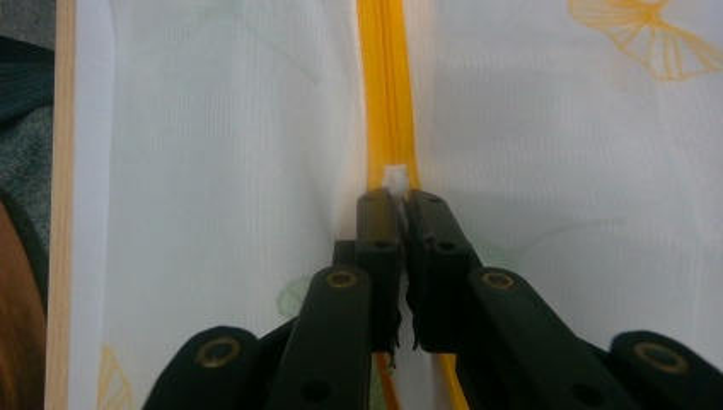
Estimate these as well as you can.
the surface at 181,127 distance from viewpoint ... 13.4 cm
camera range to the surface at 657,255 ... 12.4 cm
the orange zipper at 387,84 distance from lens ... 11.2 cm
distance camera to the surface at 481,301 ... 6.4 cm
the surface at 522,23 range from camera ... 13.2 cm
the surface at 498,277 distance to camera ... 6.9 cm
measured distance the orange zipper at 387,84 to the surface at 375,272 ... 6.3 cm
